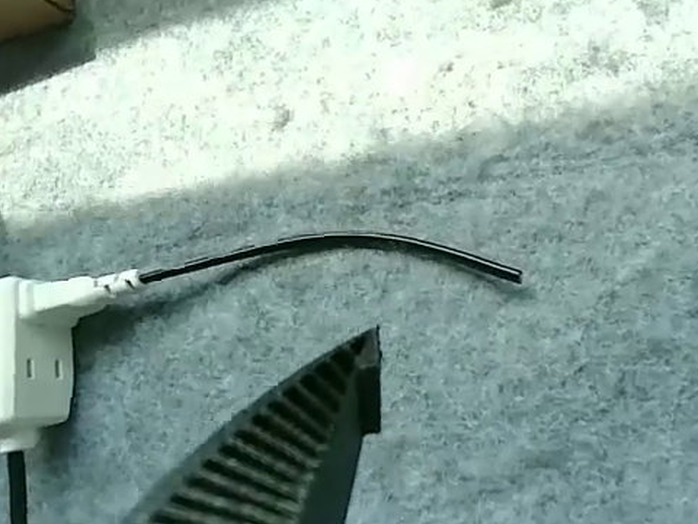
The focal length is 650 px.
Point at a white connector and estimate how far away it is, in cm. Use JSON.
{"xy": [18, 322], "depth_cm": 21.1}
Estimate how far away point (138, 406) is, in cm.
22.3
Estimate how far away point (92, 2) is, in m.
0.265
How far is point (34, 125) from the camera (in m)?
0.260
